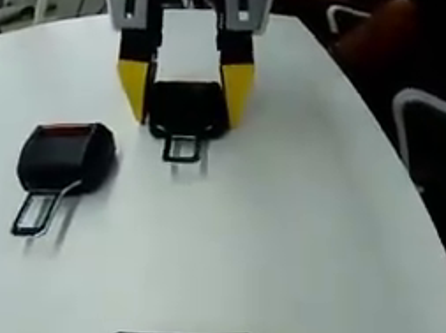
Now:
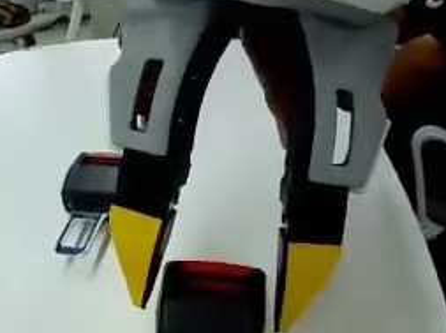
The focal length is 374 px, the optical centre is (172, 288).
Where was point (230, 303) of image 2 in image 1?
moved
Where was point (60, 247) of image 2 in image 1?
[17, 228]
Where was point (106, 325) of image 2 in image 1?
[69, 310]
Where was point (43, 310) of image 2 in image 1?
[0, 300]
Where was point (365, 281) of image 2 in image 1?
[359, 242]
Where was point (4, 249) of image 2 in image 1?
out of view
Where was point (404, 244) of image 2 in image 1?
[398, 201]
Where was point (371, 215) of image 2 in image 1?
[359, 173]
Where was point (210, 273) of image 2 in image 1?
moved
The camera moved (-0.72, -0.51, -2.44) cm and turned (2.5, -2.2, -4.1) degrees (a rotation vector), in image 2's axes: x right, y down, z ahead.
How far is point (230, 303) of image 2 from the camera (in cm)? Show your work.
Same point in image 1: it moved, so can't triangulate
Estimated depth ≈ 16.0 cm
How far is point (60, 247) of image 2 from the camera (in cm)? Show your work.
Same point in image 1: (17, 228)
Lens distortion: too large to triangulate
Estimated depth ≈ 21.1 cm
